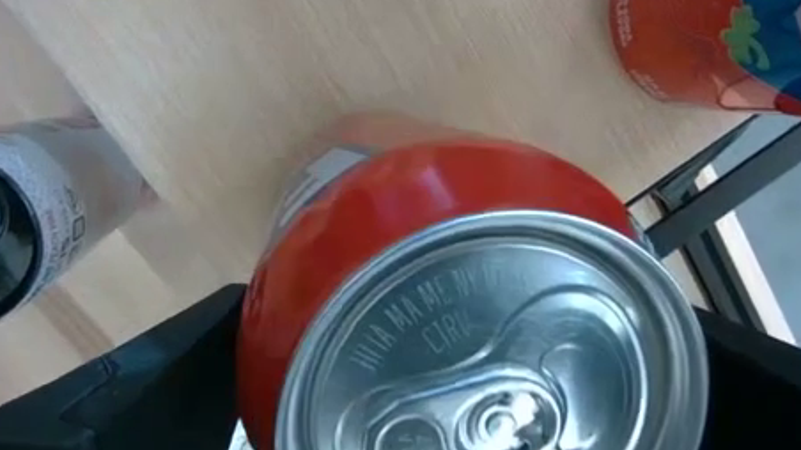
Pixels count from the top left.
For the red can at [497, 381], what's the left/right correction for the gripper, in centimetres?
0.3 centimetres to the right

